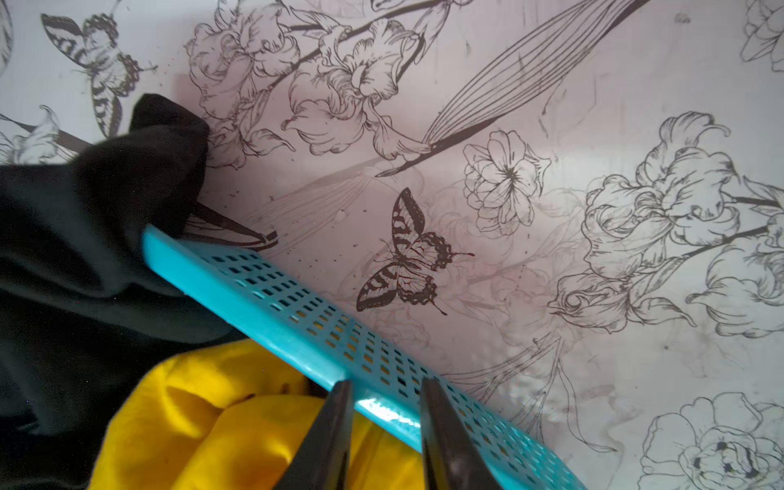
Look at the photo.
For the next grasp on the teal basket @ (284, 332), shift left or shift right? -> left
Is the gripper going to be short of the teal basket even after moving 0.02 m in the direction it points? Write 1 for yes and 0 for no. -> 0
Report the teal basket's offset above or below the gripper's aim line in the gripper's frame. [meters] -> 0.019 m up
